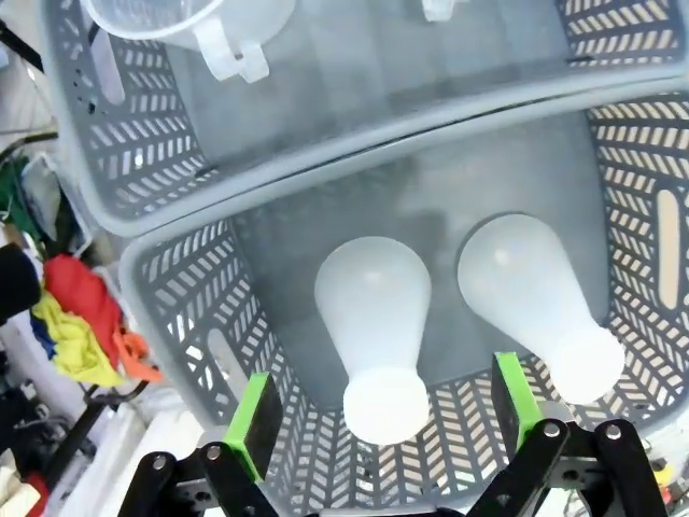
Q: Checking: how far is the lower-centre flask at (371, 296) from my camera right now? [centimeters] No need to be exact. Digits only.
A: 23
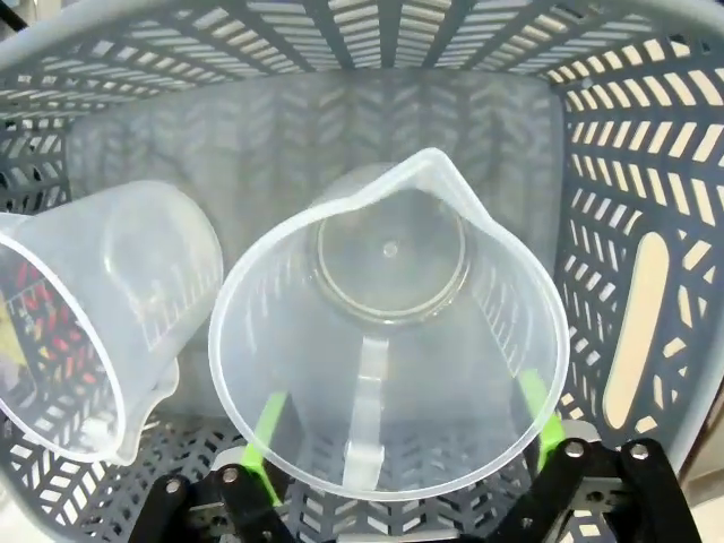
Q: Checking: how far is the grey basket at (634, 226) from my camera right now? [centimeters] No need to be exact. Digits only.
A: 13
